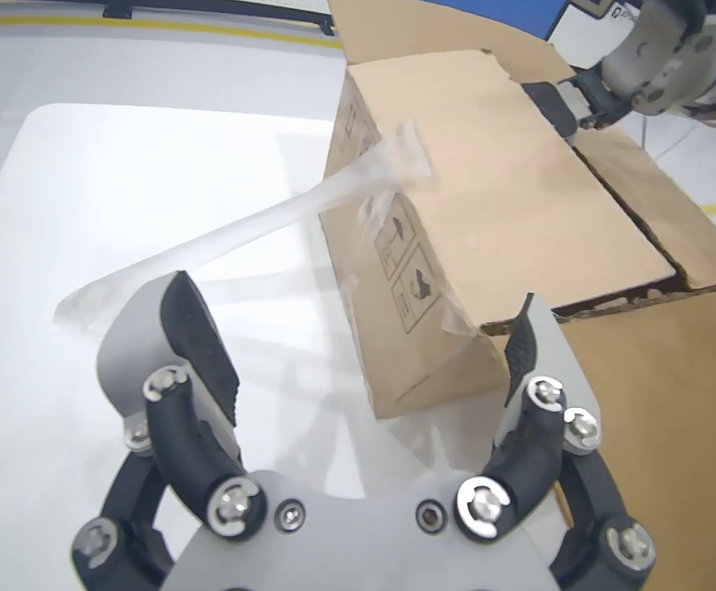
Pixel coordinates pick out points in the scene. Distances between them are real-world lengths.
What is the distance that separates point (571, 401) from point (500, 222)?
0.121m

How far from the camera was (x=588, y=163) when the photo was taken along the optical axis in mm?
262

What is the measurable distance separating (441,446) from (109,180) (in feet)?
1.355

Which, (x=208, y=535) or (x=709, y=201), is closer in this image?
(x=208, y=535)

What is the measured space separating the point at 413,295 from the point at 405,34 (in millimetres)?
252

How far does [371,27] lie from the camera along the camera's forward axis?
273 millimetres

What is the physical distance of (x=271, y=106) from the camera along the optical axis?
1551 millimetres

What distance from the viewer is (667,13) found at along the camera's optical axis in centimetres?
17.0

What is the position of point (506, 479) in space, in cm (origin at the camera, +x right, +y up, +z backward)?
(2.8, -3.5, -6.4)

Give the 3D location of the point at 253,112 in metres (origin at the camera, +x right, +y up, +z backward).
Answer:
(-0.484, 0.843, -1.490)

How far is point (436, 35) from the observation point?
0.986ft

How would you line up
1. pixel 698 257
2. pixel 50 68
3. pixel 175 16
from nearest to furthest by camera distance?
pixel 698 257
pixel 50 68
pixel 175 16

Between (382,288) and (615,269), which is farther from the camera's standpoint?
(382,288)

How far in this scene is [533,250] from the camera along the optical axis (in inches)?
7.00

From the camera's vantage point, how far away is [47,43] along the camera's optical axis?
1.366m

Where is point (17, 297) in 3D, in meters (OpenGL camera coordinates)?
(-0.272, -0.002, -0.255)

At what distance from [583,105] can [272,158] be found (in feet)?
1.087

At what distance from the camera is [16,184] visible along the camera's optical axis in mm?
305

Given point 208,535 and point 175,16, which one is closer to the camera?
point 208,535

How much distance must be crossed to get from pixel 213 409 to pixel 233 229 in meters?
0.164

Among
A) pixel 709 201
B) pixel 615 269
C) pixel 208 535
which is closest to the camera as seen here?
pixel 208 535

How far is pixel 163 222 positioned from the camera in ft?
1.070

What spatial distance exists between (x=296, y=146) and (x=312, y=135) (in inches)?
1.44
